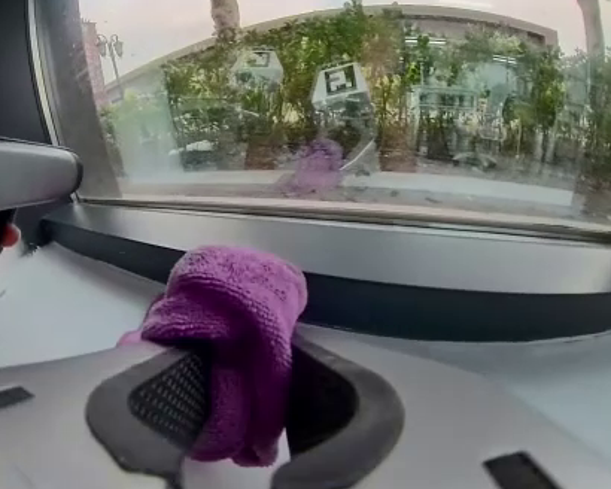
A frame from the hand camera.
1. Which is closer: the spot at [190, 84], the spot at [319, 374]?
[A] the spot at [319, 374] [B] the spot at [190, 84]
[A]
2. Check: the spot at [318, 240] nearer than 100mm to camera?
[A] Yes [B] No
[B]
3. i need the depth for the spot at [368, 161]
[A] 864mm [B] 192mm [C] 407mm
[B]
